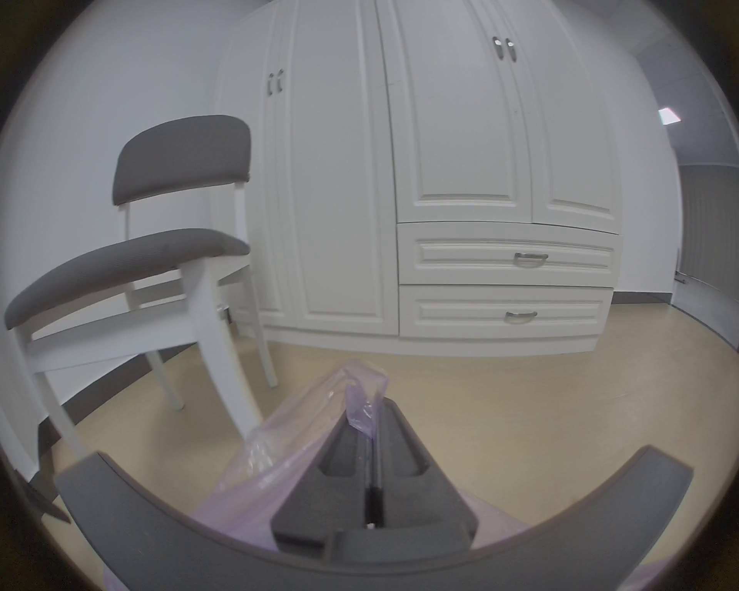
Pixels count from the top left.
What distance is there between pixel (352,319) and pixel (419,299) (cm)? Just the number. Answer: 23.8
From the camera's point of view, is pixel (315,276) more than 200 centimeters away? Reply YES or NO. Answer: NO.
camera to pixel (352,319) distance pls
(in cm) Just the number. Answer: 69.2
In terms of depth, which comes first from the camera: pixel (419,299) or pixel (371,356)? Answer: pixel (419,299)
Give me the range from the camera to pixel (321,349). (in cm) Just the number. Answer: 76.9
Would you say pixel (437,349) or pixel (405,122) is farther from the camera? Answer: pixel (437,349)
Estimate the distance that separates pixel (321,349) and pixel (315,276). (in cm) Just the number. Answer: 29.5
